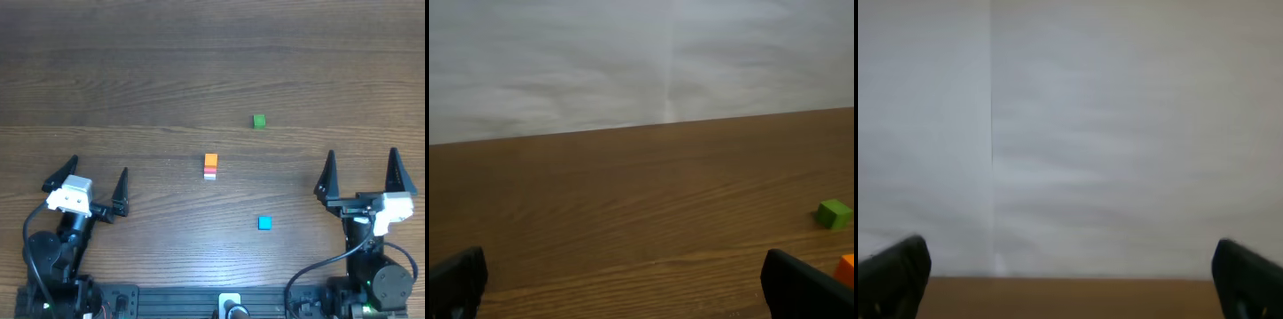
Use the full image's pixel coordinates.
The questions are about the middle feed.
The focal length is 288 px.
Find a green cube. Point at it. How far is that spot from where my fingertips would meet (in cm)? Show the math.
Where the fingertips would meet: pixel (620, 266), depth ≈ 9.6 cm
Green cube: pixel (835, 213), depth ≈ 35.5 cm
Forward = object depth - fingertip depth = 35.5 - 9.6 = 25.9 cm
Right of the fingertips ≈ 26.8 cm
Down from the fingertips ≈ 3.0 cm
Straight-line distance = √(forward² + right² + down²) = √(25.9² + 26.8² + 3.0²) = 37.4 cm
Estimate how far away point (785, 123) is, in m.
0.68
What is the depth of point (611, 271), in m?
0.31
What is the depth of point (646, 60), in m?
0.60
